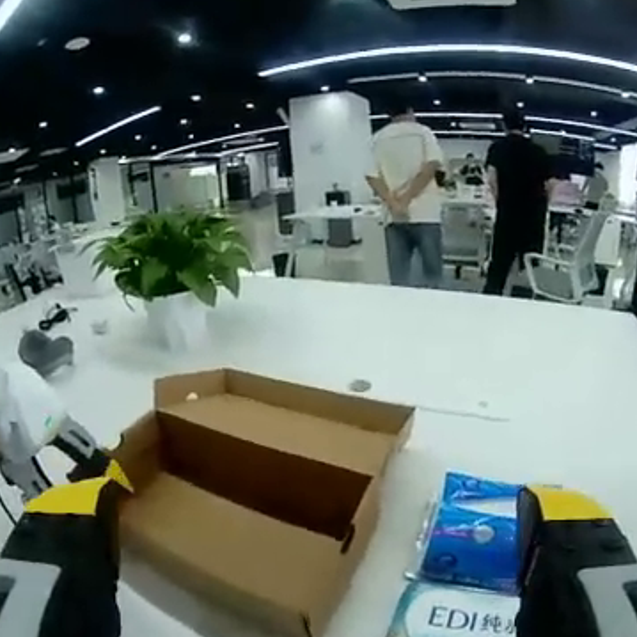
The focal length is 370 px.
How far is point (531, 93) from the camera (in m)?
4.233
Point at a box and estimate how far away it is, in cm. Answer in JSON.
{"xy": [252, 469], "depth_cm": 38.2}
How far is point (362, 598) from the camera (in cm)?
27.2
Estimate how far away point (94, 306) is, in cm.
120.3
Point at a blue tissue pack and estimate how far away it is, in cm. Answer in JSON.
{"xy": [469, 549], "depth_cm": 26.0}
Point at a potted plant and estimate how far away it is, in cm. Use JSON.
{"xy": [174, 259], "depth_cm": 74.2}
